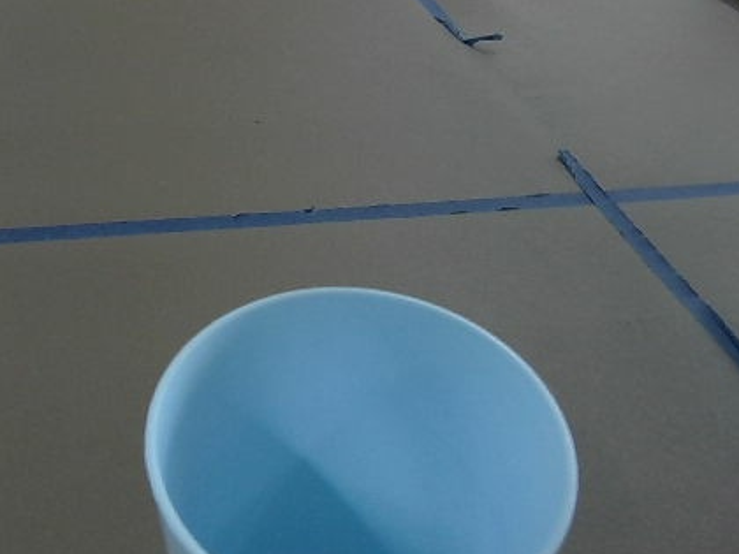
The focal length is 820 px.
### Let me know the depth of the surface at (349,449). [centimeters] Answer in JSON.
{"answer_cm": 19.4}

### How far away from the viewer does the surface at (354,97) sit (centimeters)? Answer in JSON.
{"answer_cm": 43.6}

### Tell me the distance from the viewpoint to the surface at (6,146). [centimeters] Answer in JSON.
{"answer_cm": 35.8}

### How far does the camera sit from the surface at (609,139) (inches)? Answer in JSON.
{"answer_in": 17.0}

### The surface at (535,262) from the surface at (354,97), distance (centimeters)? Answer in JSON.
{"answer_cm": 15.1}

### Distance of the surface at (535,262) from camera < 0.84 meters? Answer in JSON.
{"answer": true}

